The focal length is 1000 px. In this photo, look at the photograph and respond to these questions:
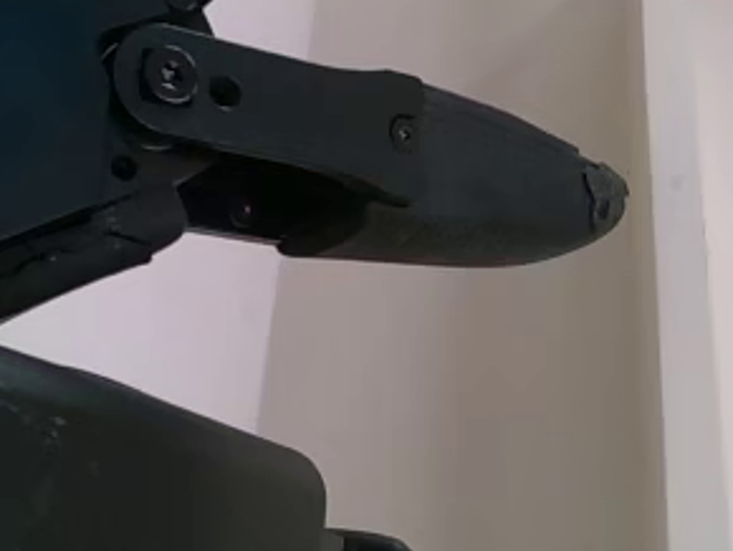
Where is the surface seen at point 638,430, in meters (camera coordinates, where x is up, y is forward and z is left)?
(-0.106, 0.718, -0.184)

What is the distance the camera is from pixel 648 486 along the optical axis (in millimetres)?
678

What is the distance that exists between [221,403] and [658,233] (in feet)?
1.042

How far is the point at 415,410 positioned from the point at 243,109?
2.167ft

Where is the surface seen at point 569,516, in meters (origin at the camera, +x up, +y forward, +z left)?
(-0.163, 0.705, -0.135)

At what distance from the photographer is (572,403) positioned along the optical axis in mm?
731

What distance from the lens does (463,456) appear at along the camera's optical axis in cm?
72.8

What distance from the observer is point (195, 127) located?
90 mm

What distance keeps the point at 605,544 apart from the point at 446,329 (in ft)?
0.598

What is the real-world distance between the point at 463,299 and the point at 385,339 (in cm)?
6.6

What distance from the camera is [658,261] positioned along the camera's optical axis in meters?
0.687

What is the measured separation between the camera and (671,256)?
2.253ft

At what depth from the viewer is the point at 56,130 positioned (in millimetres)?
85

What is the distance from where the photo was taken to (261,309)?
0.664 meters

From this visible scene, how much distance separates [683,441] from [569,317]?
14.1cm

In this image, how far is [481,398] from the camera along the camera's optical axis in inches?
29.14

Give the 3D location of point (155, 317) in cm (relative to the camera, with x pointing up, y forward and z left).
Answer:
(-2.0, 48.2, 10.4)
